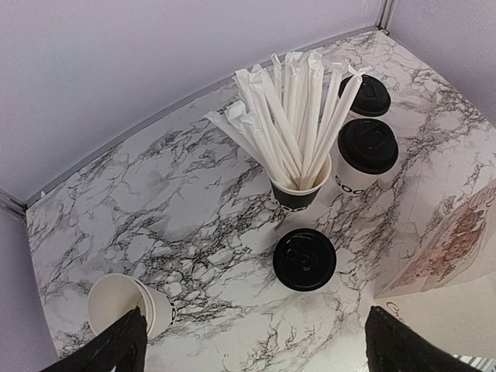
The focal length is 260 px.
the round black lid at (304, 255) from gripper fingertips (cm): 28.8
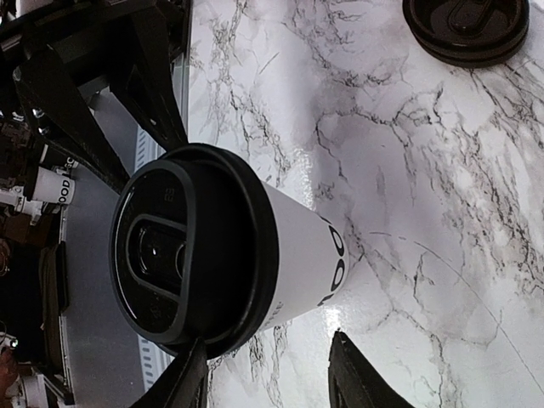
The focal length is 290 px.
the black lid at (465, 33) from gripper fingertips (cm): 21.6
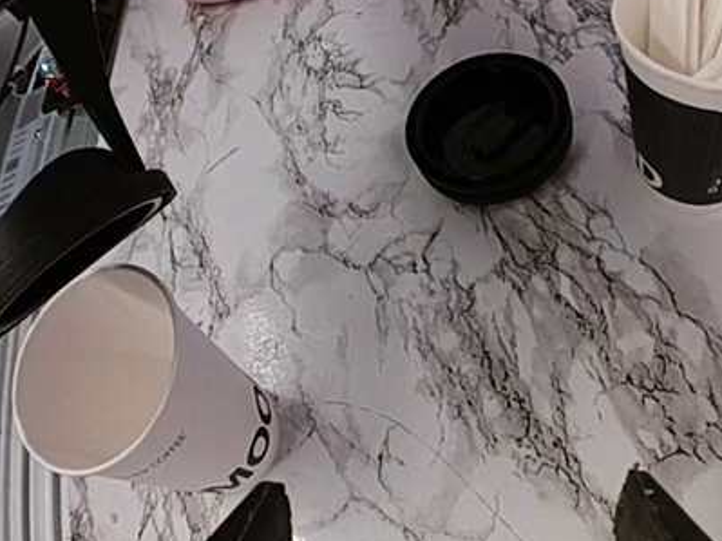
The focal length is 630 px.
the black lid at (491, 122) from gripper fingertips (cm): 27.2
